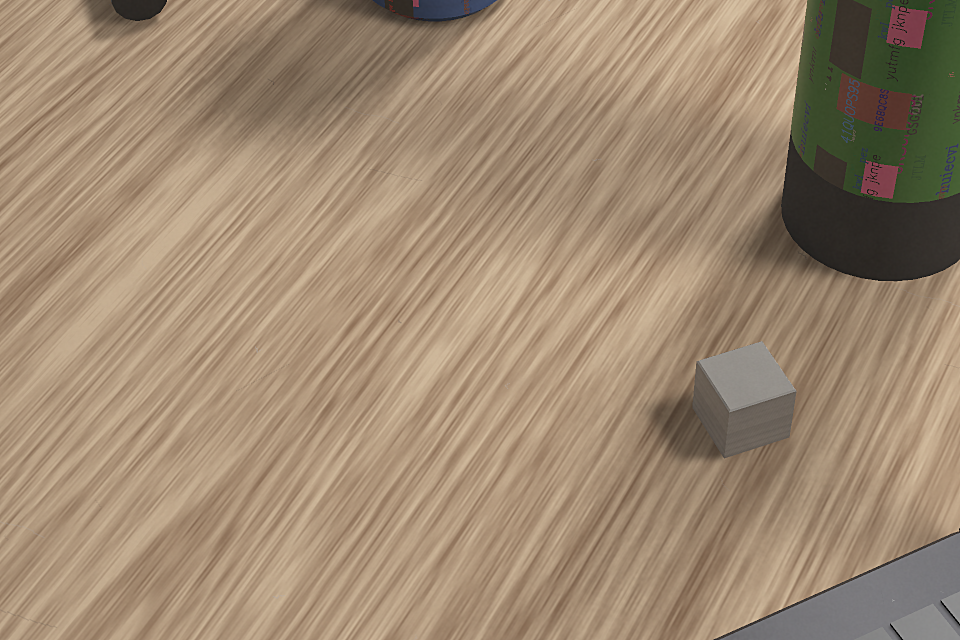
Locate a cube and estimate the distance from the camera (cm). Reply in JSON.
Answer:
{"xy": [743, 399], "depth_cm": 60.9}

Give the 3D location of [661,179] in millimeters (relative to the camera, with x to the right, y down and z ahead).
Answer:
(73, -56, 725)

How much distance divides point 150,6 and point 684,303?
0.947 feet

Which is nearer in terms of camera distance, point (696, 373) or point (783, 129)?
point (696, 373)

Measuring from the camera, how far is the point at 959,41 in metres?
0.602

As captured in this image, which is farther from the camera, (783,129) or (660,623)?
(783,129)

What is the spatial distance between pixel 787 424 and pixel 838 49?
131 mm

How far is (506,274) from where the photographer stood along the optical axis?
0.690 m

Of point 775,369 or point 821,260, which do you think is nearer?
point 775,369

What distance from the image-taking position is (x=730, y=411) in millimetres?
606

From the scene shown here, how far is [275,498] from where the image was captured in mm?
616

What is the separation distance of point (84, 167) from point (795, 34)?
310 millimetres

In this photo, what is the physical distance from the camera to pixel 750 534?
0.601m

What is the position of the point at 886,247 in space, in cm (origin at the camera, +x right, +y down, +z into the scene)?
(15.1, -2.7, 67.0)

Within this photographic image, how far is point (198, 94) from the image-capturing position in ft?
2.527

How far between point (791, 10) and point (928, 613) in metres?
0.331

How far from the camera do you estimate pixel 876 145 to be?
25.11 inches

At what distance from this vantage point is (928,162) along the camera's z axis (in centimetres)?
64.0
